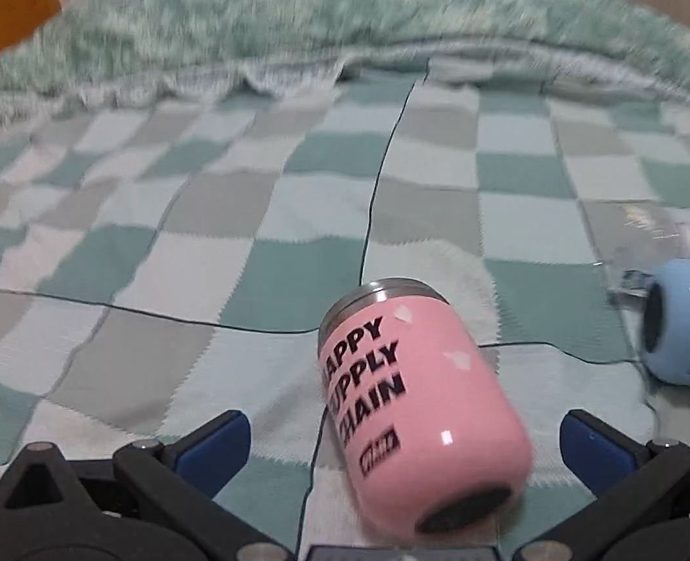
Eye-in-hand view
Relative to the camera, is the checked blanket at x=148, y=225 nearer than point x=666, y=118? Reply YES or NO. Answer: YES
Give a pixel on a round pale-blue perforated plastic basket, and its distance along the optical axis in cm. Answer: Not visible
Need depth of point x=413, y=7 from the camera. (Unit: cm) Digits only. Answer: 73.1
